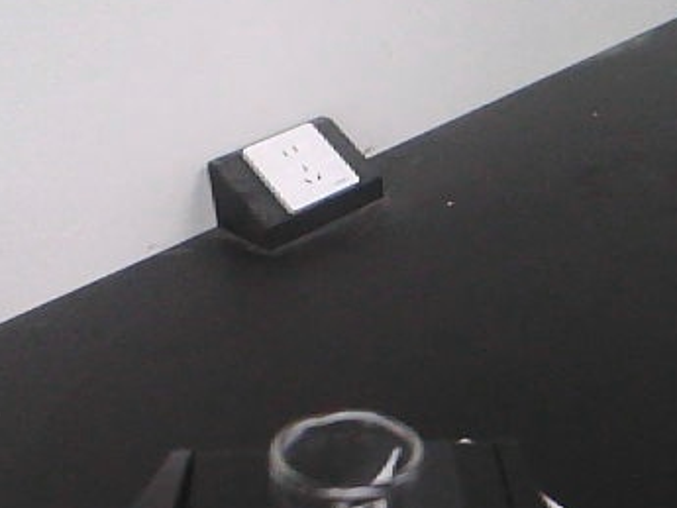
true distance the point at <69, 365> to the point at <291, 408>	0.200 m
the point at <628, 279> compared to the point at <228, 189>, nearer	the point at <628, 279>
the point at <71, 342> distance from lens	0.793 m
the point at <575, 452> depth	0.605 m
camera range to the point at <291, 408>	0.676 m
